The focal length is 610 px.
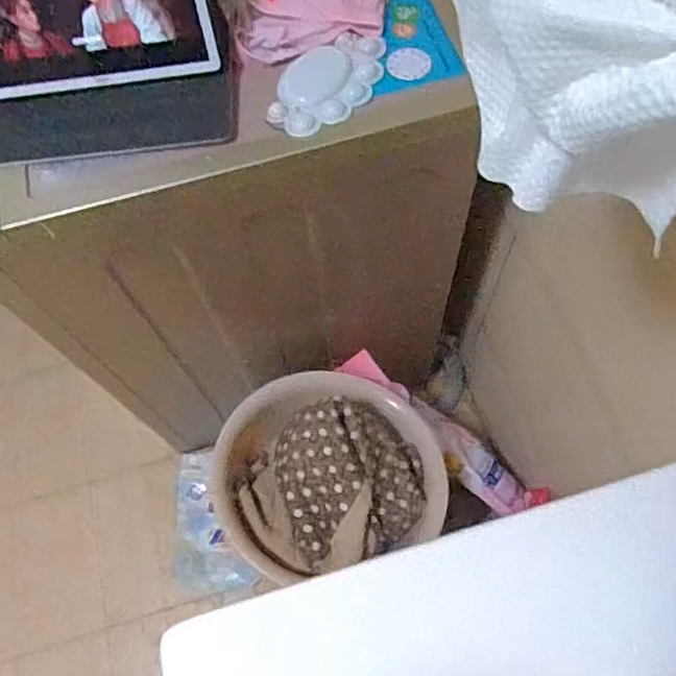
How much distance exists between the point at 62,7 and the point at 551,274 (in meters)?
0.653

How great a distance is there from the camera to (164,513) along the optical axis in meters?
1.290

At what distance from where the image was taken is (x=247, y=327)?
0.912 metres

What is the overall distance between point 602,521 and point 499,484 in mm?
649

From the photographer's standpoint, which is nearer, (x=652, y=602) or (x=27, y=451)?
(x=652, y=602)

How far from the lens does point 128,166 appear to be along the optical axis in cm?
60.9

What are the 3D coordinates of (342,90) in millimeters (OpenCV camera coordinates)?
(5, -259, 636)

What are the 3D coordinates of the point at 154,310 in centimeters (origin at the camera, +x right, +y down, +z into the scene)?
(-24.4, -3.7, 81.0)

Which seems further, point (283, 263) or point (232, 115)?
point (283, 263)

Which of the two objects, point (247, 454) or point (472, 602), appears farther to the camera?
point (247, 454)

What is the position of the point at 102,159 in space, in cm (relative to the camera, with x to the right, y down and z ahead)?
(-23.7, -18.1, 61.4)

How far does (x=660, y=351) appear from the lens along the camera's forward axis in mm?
631

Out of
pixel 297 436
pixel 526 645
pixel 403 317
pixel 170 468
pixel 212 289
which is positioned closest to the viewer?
pixel 526 645

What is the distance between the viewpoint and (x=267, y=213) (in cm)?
71.0

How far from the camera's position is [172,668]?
0.436 meters

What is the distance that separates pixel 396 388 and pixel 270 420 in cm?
23.4

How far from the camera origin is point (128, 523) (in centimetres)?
130.2

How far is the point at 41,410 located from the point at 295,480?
2.871 feet

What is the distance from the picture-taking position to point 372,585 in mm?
476

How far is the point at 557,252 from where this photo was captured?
2.618 feet

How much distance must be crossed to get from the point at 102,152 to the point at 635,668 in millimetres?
645

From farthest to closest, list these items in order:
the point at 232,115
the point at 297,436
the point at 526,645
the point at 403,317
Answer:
the point at 403,317
the point at 297,436
the point at 232,115
the point at 526,645

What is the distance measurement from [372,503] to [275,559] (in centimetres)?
16.8
